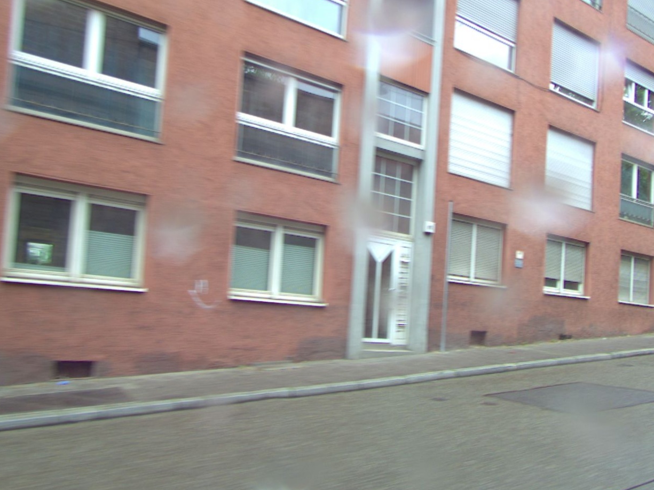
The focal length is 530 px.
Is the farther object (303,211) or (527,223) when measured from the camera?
(527,223)

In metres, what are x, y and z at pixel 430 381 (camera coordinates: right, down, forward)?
(1.65, 2.12, 8.52)

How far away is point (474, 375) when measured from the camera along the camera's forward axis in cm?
904

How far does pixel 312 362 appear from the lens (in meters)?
9.39

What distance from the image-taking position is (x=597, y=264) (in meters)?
15.6

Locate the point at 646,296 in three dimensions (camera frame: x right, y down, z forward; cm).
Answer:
(990, 158, 1729)

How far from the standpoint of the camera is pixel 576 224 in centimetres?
1514

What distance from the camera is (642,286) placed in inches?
685

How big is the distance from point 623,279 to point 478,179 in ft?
23.6

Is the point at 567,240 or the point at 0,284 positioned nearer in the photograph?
the point at 0,284

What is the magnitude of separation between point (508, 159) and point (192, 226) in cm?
859

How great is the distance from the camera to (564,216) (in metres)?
14.8

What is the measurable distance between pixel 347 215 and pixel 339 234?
0.40 meters

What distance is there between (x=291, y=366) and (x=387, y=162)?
16.7 ft

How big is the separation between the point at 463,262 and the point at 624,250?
7083 millimetres

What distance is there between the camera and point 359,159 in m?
10.7

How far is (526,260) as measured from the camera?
45.2 ft

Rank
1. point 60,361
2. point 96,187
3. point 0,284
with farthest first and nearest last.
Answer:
point 96,187 > point 60,361 > point 0,284

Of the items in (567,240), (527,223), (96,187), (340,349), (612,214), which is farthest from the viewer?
(612,214)

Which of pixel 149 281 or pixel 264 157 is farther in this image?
pixel 264 157

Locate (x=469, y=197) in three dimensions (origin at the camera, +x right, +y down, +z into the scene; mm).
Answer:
(3253, -1040, 12593)

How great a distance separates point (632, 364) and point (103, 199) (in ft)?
32.5

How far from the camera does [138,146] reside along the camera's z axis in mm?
8136
